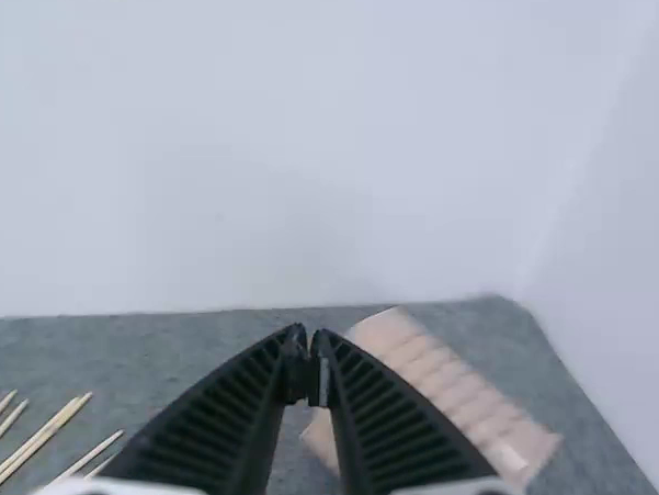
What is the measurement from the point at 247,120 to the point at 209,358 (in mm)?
248

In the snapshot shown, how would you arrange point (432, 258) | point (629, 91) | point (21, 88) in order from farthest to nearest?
point (432, 258), point (629, 91), point (21, 88)

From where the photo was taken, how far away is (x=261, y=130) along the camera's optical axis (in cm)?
45.4

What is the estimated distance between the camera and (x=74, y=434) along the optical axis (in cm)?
44.2

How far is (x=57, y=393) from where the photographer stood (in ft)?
1.546

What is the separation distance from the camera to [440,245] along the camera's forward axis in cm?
58.5

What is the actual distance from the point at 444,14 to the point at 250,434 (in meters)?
0.422

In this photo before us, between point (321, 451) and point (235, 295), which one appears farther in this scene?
point (235, 295)

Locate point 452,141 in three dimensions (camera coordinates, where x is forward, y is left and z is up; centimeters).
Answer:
(50.1, -12.5, 10.9)

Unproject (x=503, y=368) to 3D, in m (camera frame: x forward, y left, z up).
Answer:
(0.559, -0.199, -0.138)

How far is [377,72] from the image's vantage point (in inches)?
17.43

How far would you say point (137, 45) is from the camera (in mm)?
392

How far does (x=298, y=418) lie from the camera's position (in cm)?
48.0

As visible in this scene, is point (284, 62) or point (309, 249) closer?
point (284, 62)

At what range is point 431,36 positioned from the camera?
433 millimetres

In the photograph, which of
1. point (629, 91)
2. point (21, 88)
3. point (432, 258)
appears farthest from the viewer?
point (432, 258)

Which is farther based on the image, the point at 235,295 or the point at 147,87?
the point at 235,295

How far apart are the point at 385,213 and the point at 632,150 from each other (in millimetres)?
253

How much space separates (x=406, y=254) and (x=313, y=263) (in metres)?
0.112

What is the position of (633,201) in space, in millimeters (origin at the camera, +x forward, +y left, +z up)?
(485, -303, 46)

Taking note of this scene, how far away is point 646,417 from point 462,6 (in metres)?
0.430

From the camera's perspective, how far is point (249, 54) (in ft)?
1.352

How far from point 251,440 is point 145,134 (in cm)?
39.6
